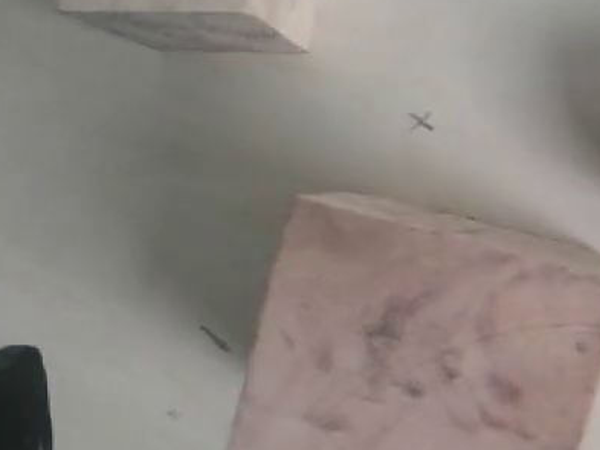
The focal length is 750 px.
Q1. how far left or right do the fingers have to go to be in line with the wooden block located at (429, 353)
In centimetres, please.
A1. right by 1.9

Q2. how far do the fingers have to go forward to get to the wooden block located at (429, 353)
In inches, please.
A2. 1.6

